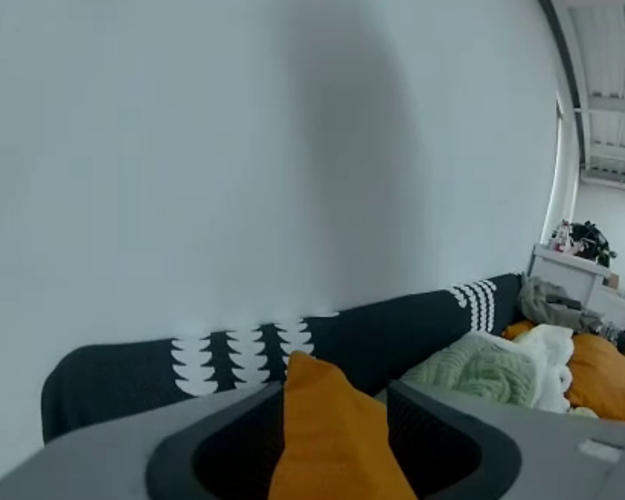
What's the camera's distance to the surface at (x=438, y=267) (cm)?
Approx. 51.5 cm.

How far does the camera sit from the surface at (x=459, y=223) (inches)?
Approx. 20.7 in.

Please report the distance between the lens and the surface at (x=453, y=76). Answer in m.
Approx. 0.409 m.

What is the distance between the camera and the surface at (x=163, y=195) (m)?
Approx. 0.231 m.

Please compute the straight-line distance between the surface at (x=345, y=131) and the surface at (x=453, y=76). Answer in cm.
Approx. 36.7 cm.

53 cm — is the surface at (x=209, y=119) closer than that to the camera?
Yes.

